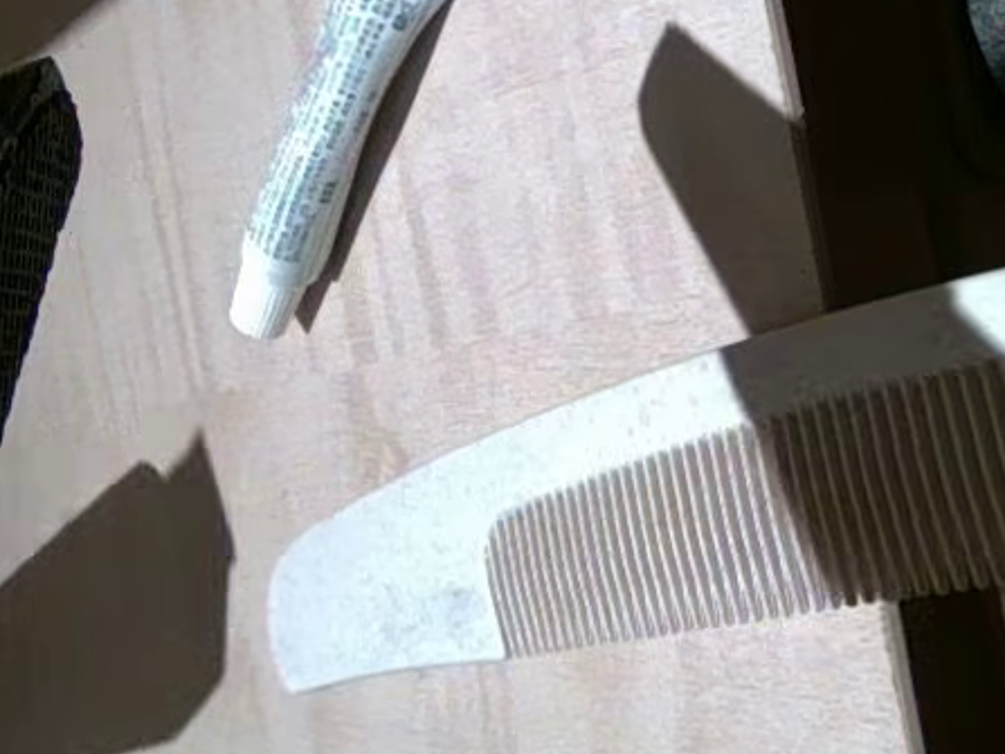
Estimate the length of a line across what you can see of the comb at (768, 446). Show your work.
True span: about 2.8 cm
Endpoints: (753, 337), (793, 618)
Apparent span = sqrt((793 - 753)^2 + (618 - 337)^2) = 284 px
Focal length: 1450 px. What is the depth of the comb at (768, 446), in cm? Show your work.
Distance from the camera = focal length * true span / apparent span = 1450 * 2.8 / 284 = 14.3 cm
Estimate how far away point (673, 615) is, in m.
0.152
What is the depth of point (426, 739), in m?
0.203
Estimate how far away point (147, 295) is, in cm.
27.0
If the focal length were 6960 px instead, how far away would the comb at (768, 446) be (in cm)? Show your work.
Distance from the camera = focal length * true span / apparent span = 6960 * 2.8 / 284 = 68.6 cm
